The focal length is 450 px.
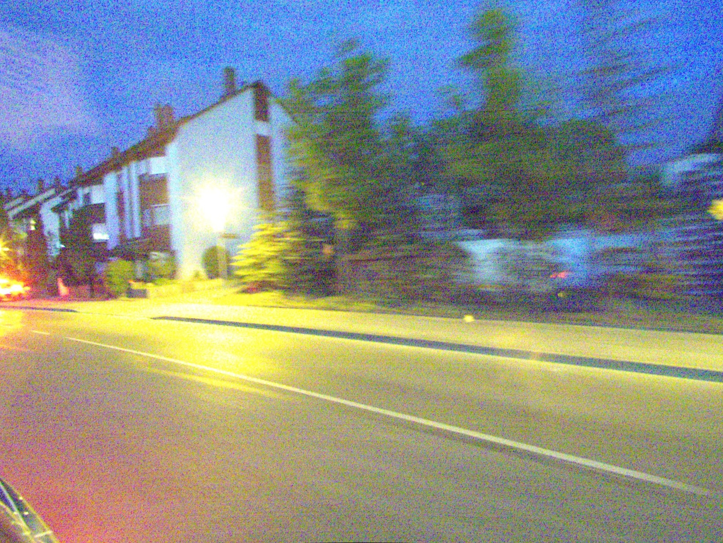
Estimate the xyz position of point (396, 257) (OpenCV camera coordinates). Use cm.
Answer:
(98, -39, 1254)

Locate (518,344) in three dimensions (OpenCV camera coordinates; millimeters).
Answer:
(2752, 1234, 7859)

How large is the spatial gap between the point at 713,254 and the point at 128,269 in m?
26.0

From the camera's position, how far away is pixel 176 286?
23.0 m

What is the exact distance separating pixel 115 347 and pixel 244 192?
18.6 m

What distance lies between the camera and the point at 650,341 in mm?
7457

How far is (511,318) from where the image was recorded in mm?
10108

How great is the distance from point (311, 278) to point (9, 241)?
3596 centimetres

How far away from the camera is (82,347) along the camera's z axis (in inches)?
392

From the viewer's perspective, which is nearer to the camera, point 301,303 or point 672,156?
point 672,156

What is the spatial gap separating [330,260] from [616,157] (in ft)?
34.9

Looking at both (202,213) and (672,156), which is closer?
(672,156)

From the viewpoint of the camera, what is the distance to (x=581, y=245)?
2348 cm

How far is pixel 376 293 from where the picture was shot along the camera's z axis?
1577 centimetres

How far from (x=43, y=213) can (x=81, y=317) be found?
3787 centimetres

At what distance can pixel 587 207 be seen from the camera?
8.63 metres

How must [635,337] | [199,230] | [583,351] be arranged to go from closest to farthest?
[583,351], [635,337], [199,230]

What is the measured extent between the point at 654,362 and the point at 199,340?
898cm

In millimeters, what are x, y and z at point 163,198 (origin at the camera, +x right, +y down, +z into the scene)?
(-11127, -3972, 25418)

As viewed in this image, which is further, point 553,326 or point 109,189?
point 109,189

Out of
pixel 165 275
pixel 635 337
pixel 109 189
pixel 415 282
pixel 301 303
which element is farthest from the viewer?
pixel 109 189

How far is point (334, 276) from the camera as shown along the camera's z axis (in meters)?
19.3

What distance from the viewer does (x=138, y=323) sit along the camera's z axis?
1495 centimetres
